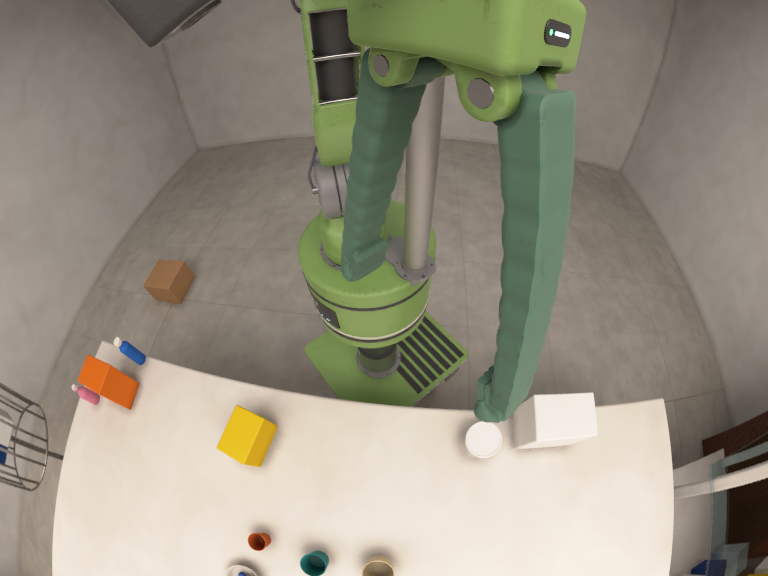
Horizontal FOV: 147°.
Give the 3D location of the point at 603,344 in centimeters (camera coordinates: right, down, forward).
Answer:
(165.1, 42.5, 181.1)

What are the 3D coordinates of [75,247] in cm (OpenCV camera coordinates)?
(-335.3, -44.0, 199.9)

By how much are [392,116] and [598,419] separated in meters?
1.196

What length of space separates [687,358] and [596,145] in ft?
10.041

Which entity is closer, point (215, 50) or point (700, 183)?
point (700, 183)

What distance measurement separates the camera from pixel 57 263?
176.7 centimetres

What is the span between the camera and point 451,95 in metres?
3.089

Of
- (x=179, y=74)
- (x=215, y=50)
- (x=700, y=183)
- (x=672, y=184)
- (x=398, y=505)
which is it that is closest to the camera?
(x=398, y=505)

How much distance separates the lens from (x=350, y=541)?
0.662m

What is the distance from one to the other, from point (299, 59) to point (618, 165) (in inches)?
184.55

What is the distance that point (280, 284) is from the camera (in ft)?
7.276

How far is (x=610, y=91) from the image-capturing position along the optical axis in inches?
97.33

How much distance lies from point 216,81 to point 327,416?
443.1cm

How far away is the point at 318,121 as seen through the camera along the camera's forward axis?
16.33 inches

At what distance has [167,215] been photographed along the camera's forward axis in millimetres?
2894

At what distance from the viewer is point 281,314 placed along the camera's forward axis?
2.058 metres

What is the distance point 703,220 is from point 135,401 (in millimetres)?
4690

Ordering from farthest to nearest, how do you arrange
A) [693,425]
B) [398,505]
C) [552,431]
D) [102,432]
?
[693,425] → [102,432] → [398,505] → [552,431]

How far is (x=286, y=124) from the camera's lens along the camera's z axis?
3608 millimetres

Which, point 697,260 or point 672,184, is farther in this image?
point 672,184

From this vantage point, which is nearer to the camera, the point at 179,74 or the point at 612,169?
the point at 179,74

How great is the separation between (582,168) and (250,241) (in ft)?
13.847

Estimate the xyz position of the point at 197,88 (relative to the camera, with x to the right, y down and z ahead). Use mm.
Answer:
(-2680, -2867, 3050)
